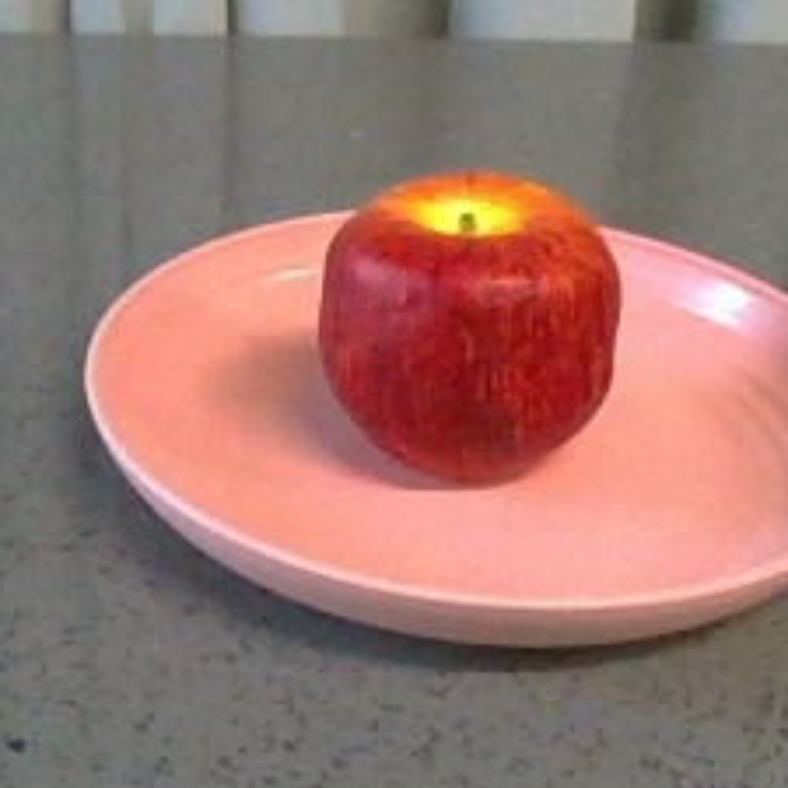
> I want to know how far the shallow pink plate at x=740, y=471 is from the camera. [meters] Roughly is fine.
0.34 m
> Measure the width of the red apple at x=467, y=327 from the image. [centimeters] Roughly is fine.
7 cm
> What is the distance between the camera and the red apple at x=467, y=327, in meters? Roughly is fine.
0.30 m
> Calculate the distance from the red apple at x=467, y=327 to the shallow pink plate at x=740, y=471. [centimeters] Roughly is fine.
9 cm
